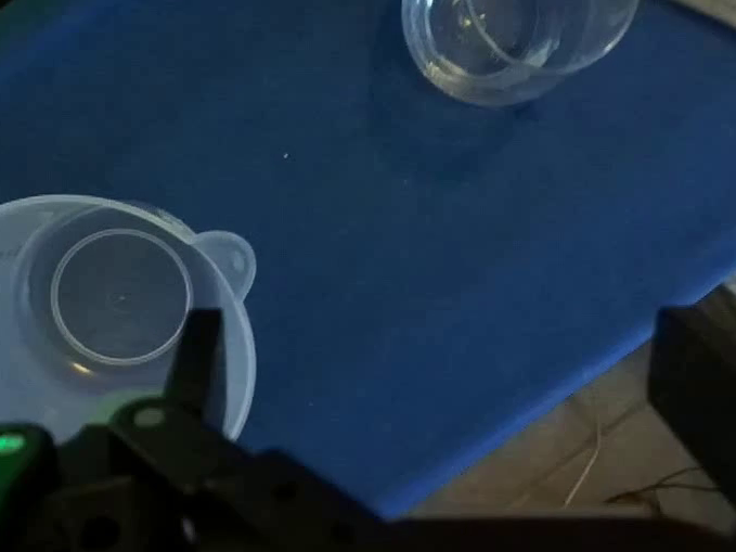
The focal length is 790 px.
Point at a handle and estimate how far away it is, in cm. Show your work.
Location: (227, 249)
Edge pixels: (209, 231), (253, 282)
Apparent span = √((253 - 209)² + (282 - 231)²) = 67 px
True span ≈ 3.6 cm
Depth = focal length × true span / apparent span = 790 × 3.6 / 67 = 42.4 cm
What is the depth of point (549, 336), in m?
0.44
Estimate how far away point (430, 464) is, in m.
0.45
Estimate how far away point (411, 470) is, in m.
0.45
